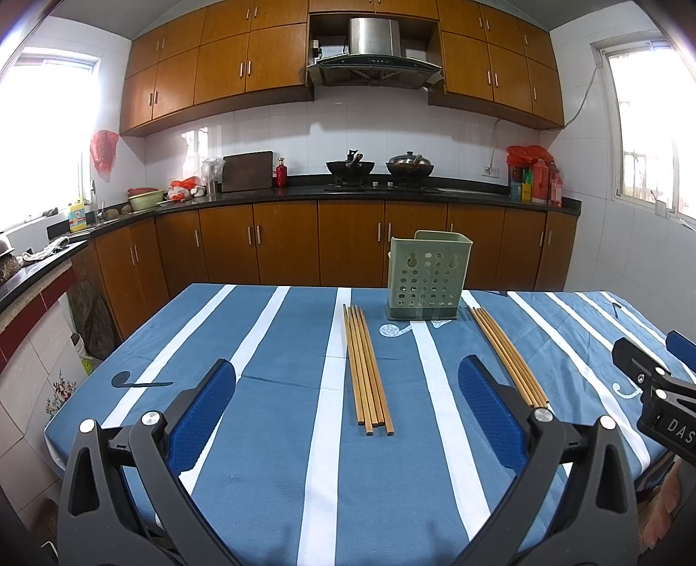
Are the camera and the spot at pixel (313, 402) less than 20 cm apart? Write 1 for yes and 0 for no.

0

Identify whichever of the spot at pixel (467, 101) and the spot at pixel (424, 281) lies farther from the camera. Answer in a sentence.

Between the spot at pixel (467, 101) and the spot at pixel (424, 281), the more distant from the lens is the spot at pixel (467, 101).

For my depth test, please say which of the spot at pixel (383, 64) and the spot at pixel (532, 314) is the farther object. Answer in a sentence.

In this photo, of the spot at pixel (383, 64) and the spot at pixel (532, 314), the more distant one is the spot at pixel (383, 64).

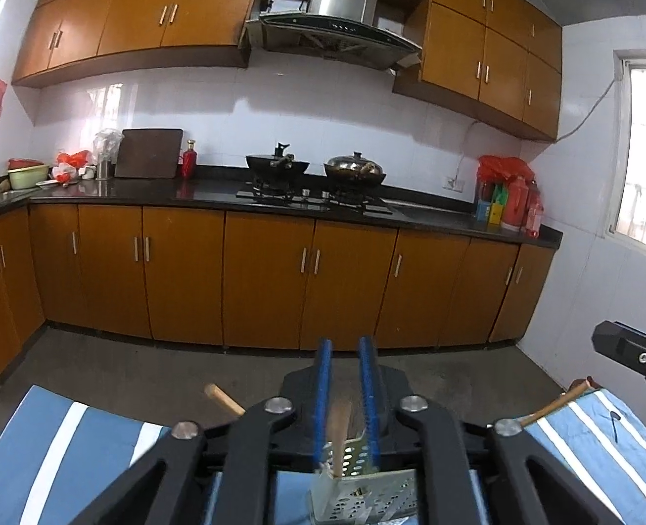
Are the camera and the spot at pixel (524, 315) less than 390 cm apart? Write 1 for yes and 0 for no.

1

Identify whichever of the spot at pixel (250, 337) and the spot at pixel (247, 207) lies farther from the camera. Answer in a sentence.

Between the spot at pixel (250, 337) and the spot at pixel (247, 207), the more distant from the lens is the spot at pixel (250, 337).

